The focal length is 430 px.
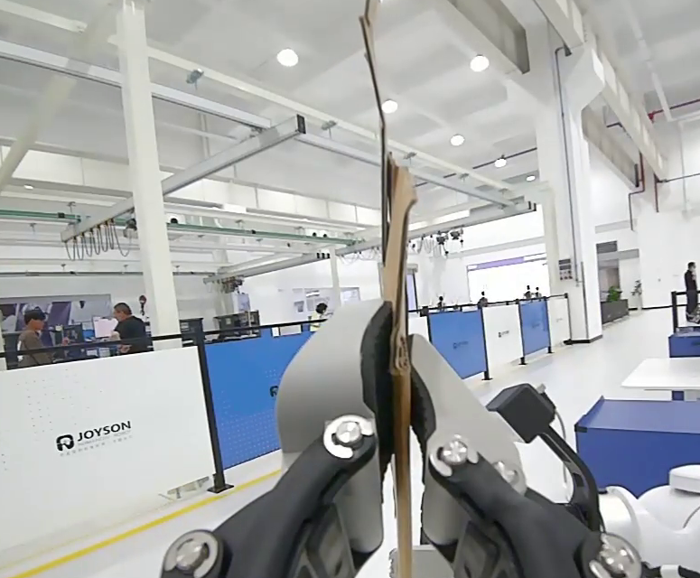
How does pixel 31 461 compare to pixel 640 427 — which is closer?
pixel 640 427

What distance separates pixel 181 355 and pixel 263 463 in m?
1.026

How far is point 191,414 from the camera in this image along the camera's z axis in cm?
293.4

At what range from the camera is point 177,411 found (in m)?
2.881

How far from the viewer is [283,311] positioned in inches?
264.58

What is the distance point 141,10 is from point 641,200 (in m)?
8.180

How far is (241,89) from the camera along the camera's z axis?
4.527 meters

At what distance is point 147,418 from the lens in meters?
2.744

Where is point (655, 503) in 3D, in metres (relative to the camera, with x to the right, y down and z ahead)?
(0.232, 0.161, 0.284)

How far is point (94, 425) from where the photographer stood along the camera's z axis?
2527 mm

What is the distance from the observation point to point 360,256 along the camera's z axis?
7180 mm

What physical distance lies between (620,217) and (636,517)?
8.947 m

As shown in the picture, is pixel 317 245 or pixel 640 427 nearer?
pixel 640 427

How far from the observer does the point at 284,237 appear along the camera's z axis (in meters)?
6.860

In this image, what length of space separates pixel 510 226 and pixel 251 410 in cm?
555.3

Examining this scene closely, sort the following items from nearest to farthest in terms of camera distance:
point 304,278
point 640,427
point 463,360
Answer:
1. point 640,427
2. point 463,360
3. point 304,278

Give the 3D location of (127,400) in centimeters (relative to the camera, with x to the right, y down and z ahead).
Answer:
(-134.6, 67.5, 267.9)

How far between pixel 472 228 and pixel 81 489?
20.927 ft

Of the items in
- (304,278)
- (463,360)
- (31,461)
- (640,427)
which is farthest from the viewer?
(304,278)

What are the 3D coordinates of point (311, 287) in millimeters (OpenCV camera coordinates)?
(-595, -10, 6914)

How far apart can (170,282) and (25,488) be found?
1450 millimetres

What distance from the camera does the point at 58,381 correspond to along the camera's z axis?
8.038 ft
